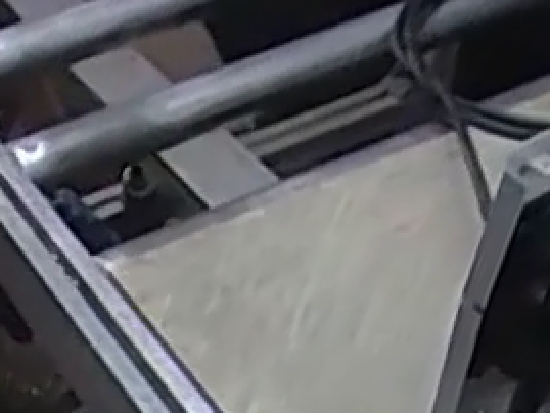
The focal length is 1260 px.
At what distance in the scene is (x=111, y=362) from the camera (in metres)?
0.80

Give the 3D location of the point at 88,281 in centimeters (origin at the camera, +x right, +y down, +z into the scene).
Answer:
(-12.8, 5.1, 86.2)

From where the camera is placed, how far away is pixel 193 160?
1.33 m

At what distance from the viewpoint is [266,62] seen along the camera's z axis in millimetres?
1099

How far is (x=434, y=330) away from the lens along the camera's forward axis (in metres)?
0.82

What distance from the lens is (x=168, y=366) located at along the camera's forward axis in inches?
31.77

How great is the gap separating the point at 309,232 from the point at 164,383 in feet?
0.60

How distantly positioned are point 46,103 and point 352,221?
0.56 metres

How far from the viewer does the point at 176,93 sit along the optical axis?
103.3 cm

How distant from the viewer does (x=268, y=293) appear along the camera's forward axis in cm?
82.5

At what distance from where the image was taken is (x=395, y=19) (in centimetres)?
115.7

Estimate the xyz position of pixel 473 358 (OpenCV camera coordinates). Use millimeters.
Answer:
(102, 80, 681)

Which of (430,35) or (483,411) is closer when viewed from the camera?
(483,411)

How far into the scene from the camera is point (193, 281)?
0.85 metres

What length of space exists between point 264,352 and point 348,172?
215 millimetres

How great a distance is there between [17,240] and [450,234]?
0.31 m

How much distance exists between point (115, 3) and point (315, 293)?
45.0 centimetres

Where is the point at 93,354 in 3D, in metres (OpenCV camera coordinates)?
(-0.119, 0.098, 0.818)

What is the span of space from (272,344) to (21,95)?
67.1 cm
